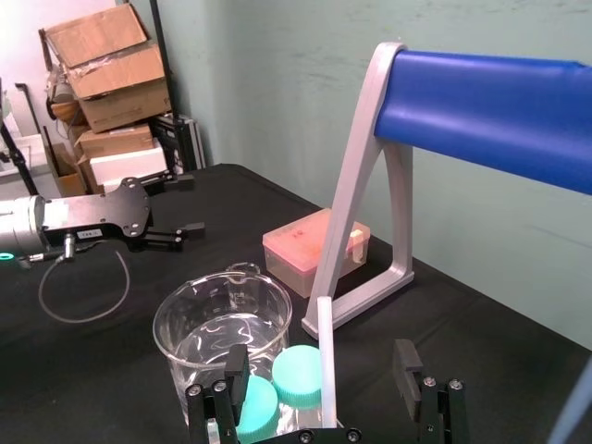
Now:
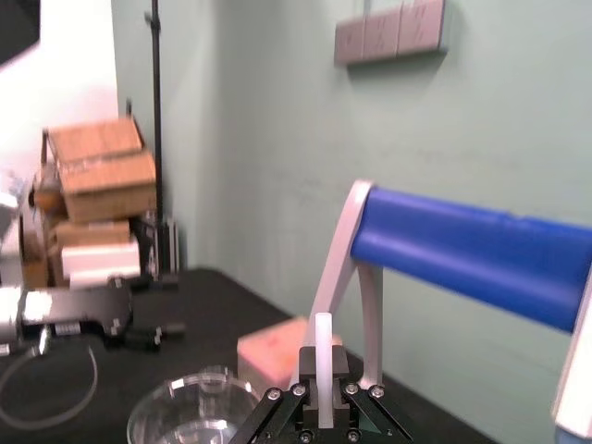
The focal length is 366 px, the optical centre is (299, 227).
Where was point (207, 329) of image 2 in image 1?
[234, 226]
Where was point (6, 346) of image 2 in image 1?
[40, 253]
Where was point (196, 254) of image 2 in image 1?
[220, 153]
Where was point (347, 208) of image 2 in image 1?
[368, 79]
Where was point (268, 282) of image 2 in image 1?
[295, 175]
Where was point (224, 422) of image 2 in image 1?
[250, 314]
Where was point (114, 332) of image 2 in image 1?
[133, 234]
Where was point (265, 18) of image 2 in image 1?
out of view
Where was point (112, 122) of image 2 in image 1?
[109, 12]
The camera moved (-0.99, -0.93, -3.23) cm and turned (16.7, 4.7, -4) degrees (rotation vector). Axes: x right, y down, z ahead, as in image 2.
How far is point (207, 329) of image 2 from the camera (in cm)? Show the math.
Same point in image 1: (234, 226)
Lens distortion: small
Without the rotation = (234, 226) rotated by (-16.7, -4.7, 4) degrees = (195, 331)
Shift in x = 195 − 207 = -12 px
Pixels from centre = 195 − 299 = -104 px
Depth = (focal length × move right − pixels from centre × move ahead) / shift = (366 × (-0.99) − (-104) × (-3.23)) / (-12) = (-362.34 − 335.92) / (-12) = -698.26 / (-12) = 58.2 cm
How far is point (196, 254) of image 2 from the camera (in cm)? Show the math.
Same point in image 1: (220, 153)
Lens distortion: small
Without the rotation = (220, 153) rotated by (-16.7, -4.7, 4) degrees = (191, 254)
Shift in x = 191 − 196 = -5 px, too small to triangulate
Estimated depth ≈ 162.3 cm
